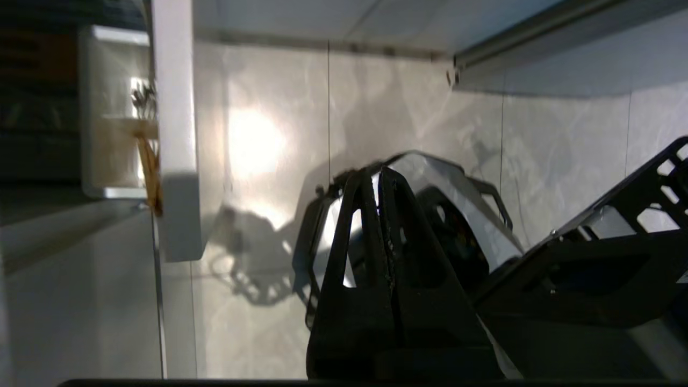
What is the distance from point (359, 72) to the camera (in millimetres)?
1027

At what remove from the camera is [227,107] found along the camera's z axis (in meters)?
0.932

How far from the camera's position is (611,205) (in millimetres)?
484

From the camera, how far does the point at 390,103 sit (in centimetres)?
105.6

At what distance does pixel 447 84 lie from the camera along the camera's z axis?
3.569 ft

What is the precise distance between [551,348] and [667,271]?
0.373ft

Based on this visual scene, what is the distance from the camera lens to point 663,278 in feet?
0.899

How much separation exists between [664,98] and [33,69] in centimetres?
190.9

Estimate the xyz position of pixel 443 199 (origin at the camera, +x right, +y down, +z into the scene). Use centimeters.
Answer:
(24.9, 0.2, 83.7)

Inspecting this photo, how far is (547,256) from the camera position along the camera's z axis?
0.445 metres

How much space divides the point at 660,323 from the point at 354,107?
2.898 ft

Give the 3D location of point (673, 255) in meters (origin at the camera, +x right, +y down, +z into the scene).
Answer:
(0.281, 0.047, 0.291)

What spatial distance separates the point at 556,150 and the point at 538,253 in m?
0.974

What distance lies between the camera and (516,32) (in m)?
0.783

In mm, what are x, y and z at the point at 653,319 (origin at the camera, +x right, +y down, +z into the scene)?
(225, 86, 247)

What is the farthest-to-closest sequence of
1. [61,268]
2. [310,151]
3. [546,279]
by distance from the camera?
[310,151]
[546,279]
[61,268]

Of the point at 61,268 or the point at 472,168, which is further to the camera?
the point at 472,168

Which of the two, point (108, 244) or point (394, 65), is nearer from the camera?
point (108, 244)

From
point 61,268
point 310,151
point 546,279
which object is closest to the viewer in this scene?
point 61,268

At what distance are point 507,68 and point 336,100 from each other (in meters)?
0.453

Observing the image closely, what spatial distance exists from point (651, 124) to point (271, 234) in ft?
5.027

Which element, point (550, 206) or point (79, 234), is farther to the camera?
point (550, 206)

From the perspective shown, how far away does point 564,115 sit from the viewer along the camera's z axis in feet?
4.091
